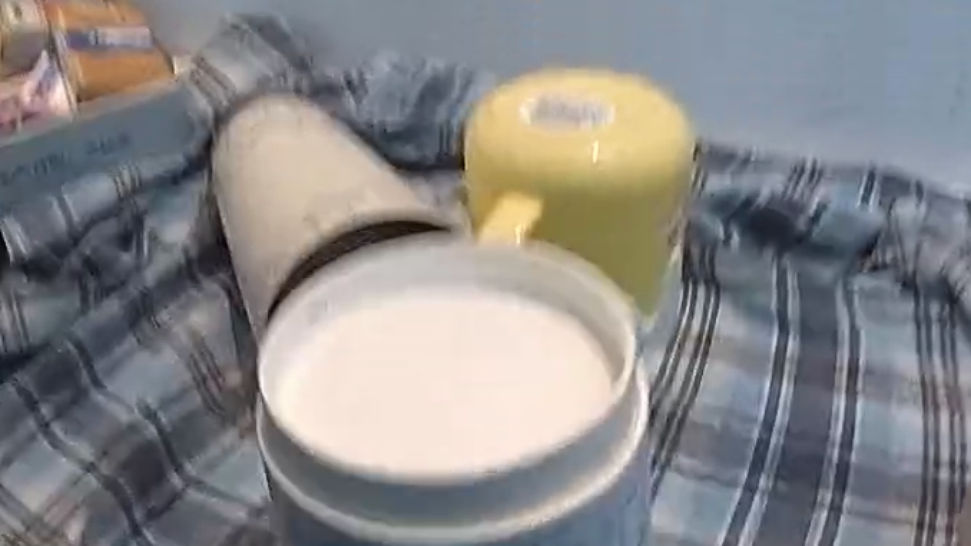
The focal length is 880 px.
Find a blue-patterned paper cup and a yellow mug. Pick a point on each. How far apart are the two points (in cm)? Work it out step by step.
Blue-patterned paper cup: at (448, 416), depth ≈ 12.6 cm
Yellow mug: at (569, 158), depth ≈ 29.5 cm
Gap in the image plane ≈ 7.2 cm
Depth gap = 29.5 - 12.6 = 16.9 cm
Straight-line distance = √(gap in the image plane² + depth gap²) = √(7.2² + 16.9²) = 18.4 cm
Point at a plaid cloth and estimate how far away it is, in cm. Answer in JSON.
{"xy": [27, 508], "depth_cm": 27.1}
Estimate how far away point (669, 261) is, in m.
0.328
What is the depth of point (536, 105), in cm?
31.8
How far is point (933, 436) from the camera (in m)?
0.315
